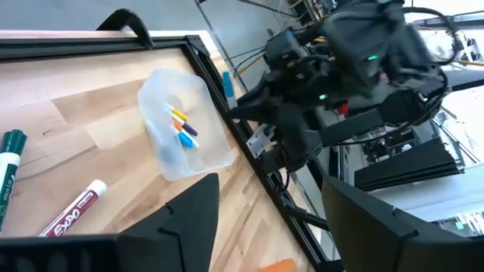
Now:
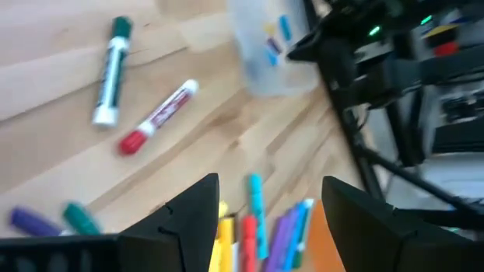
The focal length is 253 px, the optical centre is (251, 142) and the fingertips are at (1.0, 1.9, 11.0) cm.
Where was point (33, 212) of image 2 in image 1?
out of view
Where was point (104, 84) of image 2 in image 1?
out of view
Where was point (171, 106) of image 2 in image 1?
[74, 212]
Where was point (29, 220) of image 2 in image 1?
out of view
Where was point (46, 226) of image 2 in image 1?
out of view
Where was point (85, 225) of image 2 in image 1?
out of view
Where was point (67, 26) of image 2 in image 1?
out of view
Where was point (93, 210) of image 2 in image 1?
out of view
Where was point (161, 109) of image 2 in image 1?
[61, 218]
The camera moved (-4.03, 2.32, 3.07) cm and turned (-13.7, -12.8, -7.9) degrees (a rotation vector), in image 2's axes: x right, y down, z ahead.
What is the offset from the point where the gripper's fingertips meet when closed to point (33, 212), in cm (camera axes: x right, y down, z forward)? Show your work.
Match in image 1: out of view, so can't triangulate
Depth by eye ~ 20.3 cm
Right of the camera ~ -17.7 cm
Down from the camera ~ 5.8 cm
From the fingertips = (right, down, depth) - fingertips = (-17.7, 5.8, 20.3) - (1.0, 1.9, 11.0) = (-18.7, 3.9, 9.3) cm
Between the fingers? no
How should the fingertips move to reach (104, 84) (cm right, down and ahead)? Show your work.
Match in image 1: out of view, so can't triangulate
Depth by eye ~ 24.2 cm
Right of the camera = (x - centre x) * depth / focal length = (104 - 251) * 24.2 / 253 = -14.1 cm
Down from the camera = (y - centre y) * depth / focal length = (84 - 142) * 24.2 / 253 = -5.5 cm
From the fingertips = (right, down, depth) - fingertips = (-14.1, -5.5, 24.2) - (1.0, 1.9, 11.0) = (-15.1, -7.4, 13.2) cm
Between the fingers? no
